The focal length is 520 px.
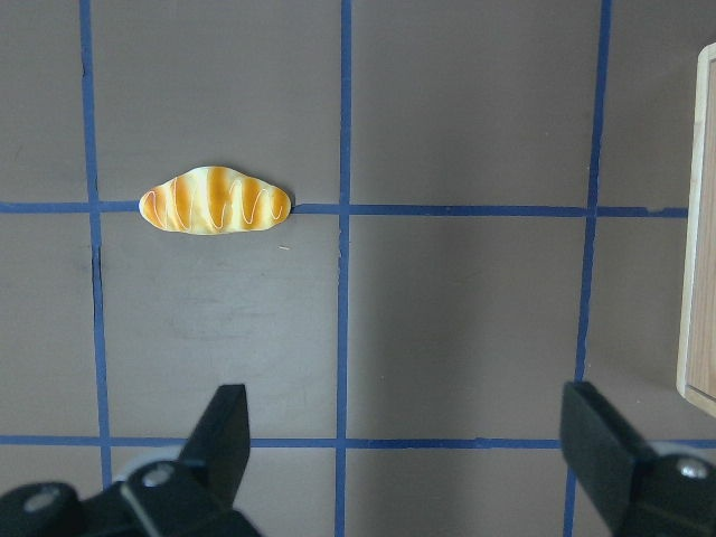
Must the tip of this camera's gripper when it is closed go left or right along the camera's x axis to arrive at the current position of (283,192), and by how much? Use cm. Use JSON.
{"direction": "left", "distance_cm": 8.9}

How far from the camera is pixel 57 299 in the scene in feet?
1.677

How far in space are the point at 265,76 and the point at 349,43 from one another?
0.275 feet

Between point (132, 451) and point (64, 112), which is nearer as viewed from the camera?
point (64, 112)

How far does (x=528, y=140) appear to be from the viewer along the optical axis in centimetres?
49.9

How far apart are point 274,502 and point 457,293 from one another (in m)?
0.288

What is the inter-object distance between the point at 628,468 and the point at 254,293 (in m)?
0.438

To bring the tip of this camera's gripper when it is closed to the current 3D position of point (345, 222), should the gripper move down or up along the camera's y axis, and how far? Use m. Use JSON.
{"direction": "up", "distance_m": 0.082}

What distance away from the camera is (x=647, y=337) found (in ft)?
1.733

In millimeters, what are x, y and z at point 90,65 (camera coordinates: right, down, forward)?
(-256, -186, 482)

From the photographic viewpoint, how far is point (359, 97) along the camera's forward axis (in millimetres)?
490

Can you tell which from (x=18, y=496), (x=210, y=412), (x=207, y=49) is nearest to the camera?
(x=18, y=496)

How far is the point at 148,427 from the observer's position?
1.743 ft

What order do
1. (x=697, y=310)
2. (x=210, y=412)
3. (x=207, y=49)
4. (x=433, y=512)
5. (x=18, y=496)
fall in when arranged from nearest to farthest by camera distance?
(x=18, y=496)
(x=210, y=412)
(x=207, y=49)
(x=697, y=310)
(x=433, y=512)

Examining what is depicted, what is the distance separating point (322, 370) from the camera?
1.727 ft

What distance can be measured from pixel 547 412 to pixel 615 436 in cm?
45.7

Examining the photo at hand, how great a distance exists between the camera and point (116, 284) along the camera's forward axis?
510mm

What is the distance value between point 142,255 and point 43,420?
201 millimetres

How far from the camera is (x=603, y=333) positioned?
0.527 m

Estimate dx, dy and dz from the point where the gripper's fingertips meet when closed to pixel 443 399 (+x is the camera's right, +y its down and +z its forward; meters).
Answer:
(0.066, 0.097, 0.374)

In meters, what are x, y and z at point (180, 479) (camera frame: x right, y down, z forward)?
(-0.035, 0.040, 0.099)

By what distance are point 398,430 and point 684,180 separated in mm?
374

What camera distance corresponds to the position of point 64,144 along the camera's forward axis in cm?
49.1

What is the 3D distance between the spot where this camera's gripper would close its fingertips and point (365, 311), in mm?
360

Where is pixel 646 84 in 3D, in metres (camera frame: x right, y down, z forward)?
(0.264, -0.173, 0.494)

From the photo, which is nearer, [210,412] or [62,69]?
[210,412]

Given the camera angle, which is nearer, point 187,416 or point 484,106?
point 484,106
